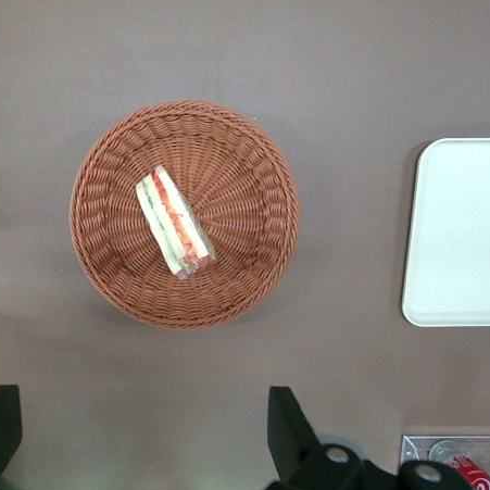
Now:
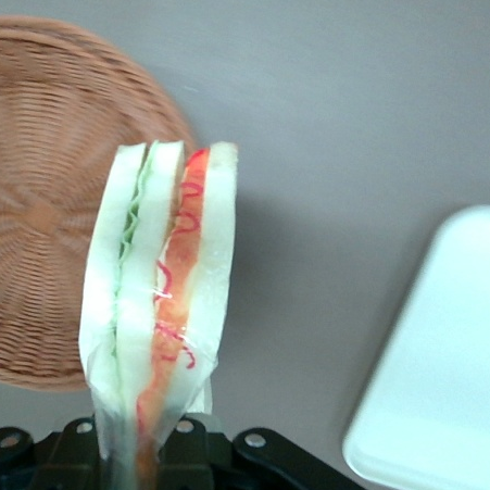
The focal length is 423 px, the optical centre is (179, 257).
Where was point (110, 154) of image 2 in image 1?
[219, 167]
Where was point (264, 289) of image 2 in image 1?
[328, 224]
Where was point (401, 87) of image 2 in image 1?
[376, 85]
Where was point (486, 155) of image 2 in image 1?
[432, 110]
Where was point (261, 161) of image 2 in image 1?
[307, 147]
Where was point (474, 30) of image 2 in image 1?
[405, 47]
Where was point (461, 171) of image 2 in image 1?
[422, 122]
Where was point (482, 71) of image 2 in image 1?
[416, 66]
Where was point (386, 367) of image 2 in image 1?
[414, 251]
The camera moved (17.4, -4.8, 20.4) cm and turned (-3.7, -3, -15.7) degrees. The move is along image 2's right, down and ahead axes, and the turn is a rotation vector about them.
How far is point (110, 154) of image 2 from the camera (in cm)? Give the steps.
Same point in image 1: (219, 167)
Lens distortion: small
Corrected for the turn = (219, 167) rotated by (3.7, 3, 15.7) degrees = (269, 155)
Shift in x = 269 - 110 = 159 px
Pixels from centre = 269 - 179 = 90 px
Depth = (focal length * move right - pixels from centre * move ahead) / shift = (423 * 17.4 - 90 * 20.4) / 159 = (7360.2 - 1836) / 159 = 5524.2 / 159 = 34.7 cm
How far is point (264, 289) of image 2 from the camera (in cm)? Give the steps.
Same point in image 1: (328, 224)
Lens distortion: small
Corrected for the turn = (328, 224) rotated by (3.7, 3, 15.7) degrees = (361, 242)
Shift in x = 361 - 264 = 97 px
Pixels from centre = 361 - 179 = 182 px
Depth = (focal length * move right - pixels from centre * move ahead) / shift = (423 * 17.4 - 182 * 20.4) / 97 = (7360.2 - 3712.8) / 97 = 3647.4 / 97 = 37.6 cm
